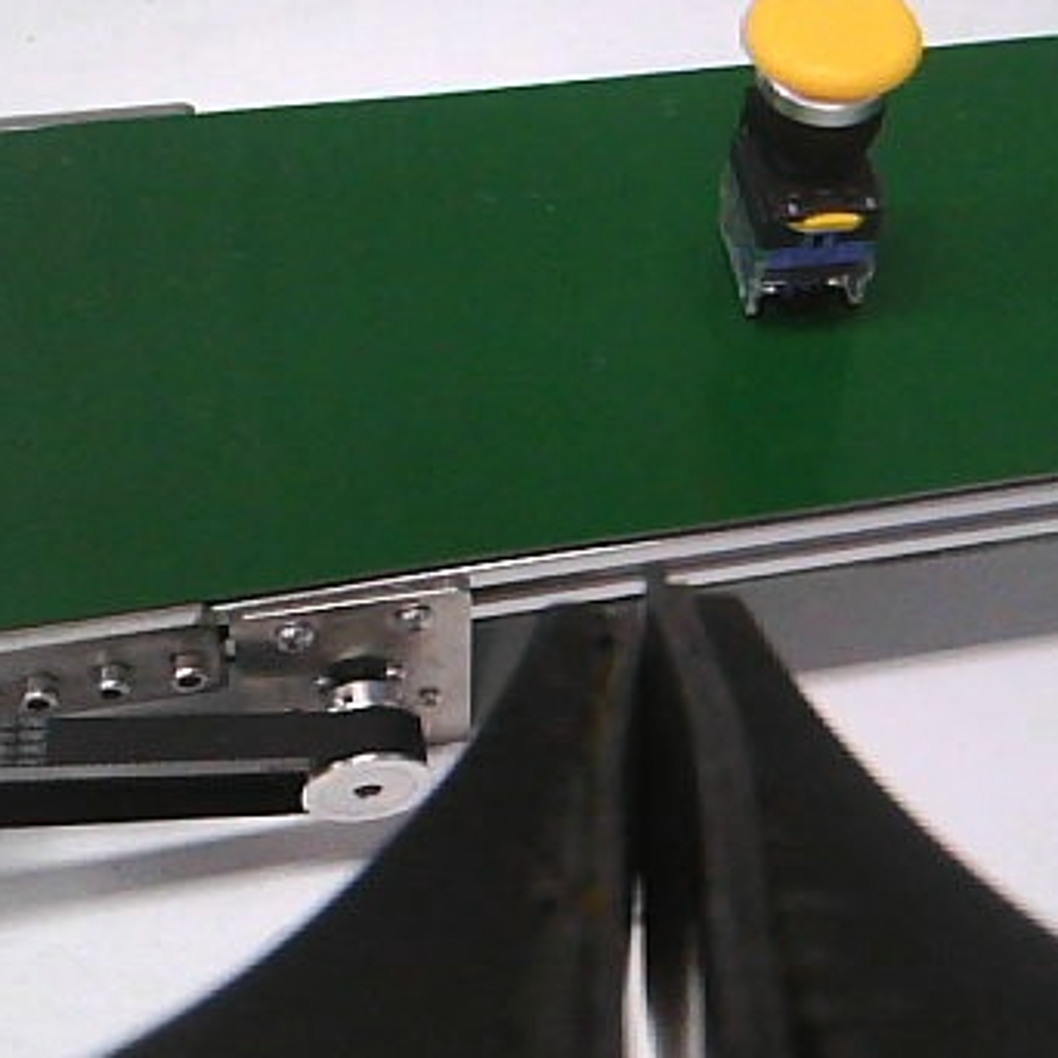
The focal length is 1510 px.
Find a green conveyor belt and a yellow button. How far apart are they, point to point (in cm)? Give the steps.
Green conveyor belt: pixel (310, 344), depth ≈ 35.3 cm
Yellow button: pixel (833, 35), depth ≈ 31.1 cm
Offset across the image ≈ 13.2 cm
Depth offset = 35.3 - 31.1 = 4.2 cm
Total distance = √(offset across the image² + depth offset²) = √(13.2² + 4.2²) = 13.9 cm
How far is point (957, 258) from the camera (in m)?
0.382
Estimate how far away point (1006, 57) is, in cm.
43.5
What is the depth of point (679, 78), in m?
0.421
